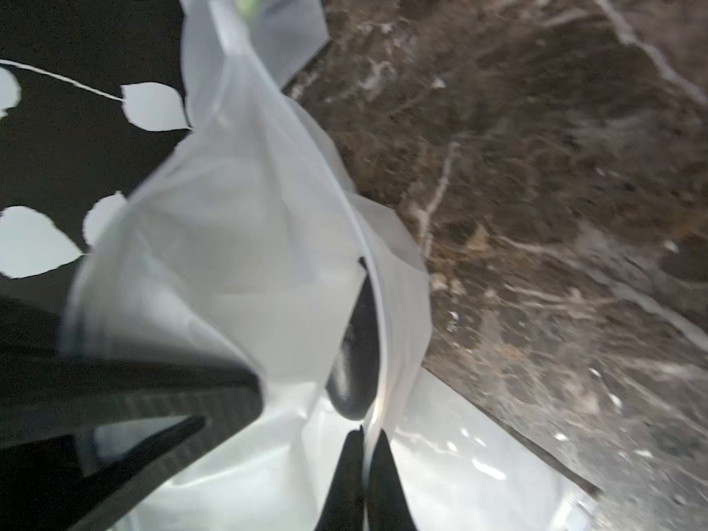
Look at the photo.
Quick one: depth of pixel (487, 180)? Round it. I'd say 7 inches.
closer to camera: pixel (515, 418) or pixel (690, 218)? Pixel (690, 218) is in front.
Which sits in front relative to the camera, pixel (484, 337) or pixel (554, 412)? I'd say pixel (554, 412).
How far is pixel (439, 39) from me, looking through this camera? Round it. 8 inches.
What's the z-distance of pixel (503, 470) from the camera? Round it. It's 6 inches away.
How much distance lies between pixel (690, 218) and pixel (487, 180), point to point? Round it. 3 inches
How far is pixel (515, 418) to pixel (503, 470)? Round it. About 1 inch apart.
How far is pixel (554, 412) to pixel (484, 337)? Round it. They're about 2 inches apart.
